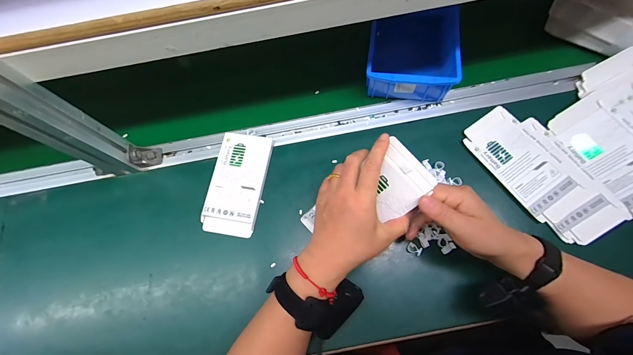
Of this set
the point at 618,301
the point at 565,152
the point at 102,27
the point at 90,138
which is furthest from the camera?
the point at 565,152

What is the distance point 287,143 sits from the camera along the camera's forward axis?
0.47 meters

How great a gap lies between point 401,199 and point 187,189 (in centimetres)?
31.9

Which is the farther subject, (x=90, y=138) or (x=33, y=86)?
(x=90, y=138)

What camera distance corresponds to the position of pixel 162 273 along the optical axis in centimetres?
41.4

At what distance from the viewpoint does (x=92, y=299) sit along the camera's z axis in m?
0.41

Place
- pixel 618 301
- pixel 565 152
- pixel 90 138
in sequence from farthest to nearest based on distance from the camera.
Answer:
pixel 565 152
pixel 90 138
pixel 618 301

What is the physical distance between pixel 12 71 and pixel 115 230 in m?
0.24

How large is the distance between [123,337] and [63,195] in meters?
0.24

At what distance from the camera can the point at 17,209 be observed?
17.98 inches

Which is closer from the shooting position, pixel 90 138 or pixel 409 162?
pixel 409 162

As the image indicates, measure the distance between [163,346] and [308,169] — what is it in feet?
1.01

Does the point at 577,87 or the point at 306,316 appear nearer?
the point at 306,316

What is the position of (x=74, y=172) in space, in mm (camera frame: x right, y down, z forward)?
(-394, -8, 478)

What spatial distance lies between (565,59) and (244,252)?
25.57 inches

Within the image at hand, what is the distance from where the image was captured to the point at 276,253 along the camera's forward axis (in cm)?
41.2

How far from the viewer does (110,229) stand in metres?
0.44

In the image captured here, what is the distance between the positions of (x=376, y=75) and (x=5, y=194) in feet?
1.99

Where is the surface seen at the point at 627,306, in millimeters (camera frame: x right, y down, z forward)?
(321, 133, 302)

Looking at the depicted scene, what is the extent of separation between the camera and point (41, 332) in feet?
1.31

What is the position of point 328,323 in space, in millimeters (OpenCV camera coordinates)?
(14, 167, 336)

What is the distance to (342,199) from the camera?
0.31m

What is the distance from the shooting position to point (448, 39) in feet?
1.53
